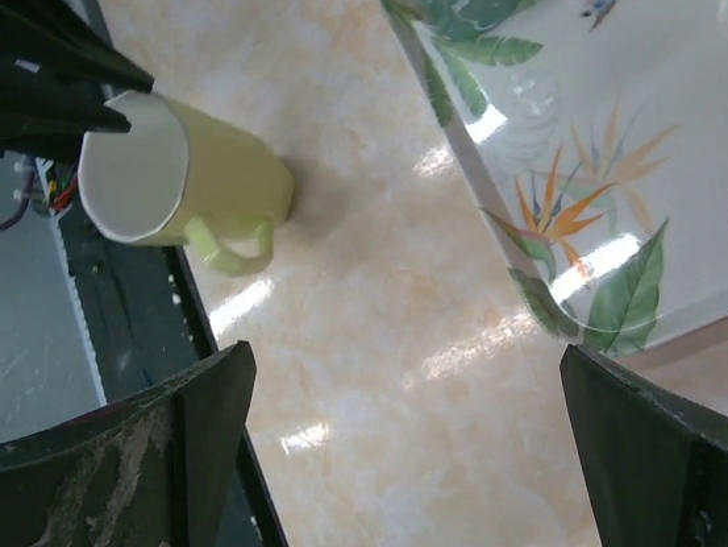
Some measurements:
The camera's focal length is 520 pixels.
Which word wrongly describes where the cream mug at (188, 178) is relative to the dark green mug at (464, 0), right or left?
Right
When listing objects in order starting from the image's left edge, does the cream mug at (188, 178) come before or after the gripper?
Before
